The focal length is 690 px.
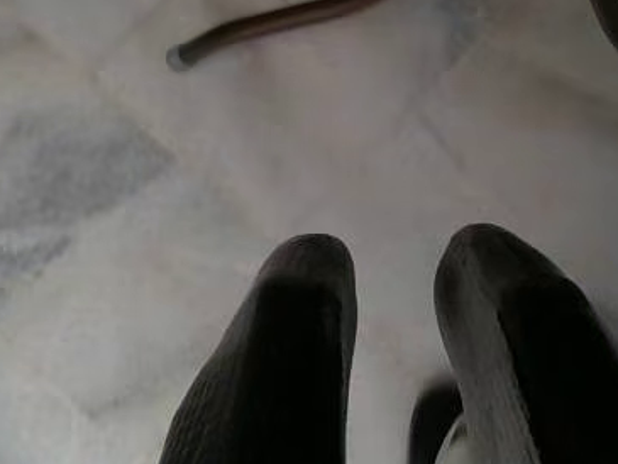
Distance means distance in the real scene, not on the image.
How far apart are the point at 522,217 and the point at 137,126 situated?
15.90 inches

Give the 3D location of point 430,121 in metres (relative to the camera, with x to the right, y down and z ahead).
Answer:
(0.123, -0.112, 0.686)

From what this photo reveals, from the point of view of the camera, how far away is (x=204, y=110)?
0.72m

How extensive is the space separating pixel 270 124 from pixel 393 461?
35.0cm

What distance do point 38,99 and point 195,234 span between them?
23.5 cm

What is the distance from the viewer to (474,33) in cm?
69.1

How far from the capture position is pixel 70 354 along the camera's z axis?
0.71 meters

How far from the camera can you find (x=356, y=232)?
0.68m

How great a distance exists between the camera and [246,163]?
0.71 meters

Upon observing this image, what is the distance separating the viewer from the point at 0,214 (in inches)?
29.09

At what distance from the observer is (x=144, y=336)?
0.70 metres

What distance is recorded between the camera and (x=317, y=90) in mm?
707

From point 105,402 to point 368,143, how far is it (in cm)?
36.3

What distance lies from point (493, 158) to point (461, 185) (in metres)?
0.04

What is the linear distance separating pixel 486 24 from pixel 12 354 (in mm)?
585

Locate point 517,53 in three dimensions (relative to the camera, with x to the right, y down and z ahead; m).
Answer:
(0.211, -0.181, 0.683)

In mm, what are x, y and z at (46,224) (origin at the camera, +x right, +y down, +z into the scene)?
(-270, -8, 730)

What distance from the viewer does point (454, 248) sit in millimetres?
97
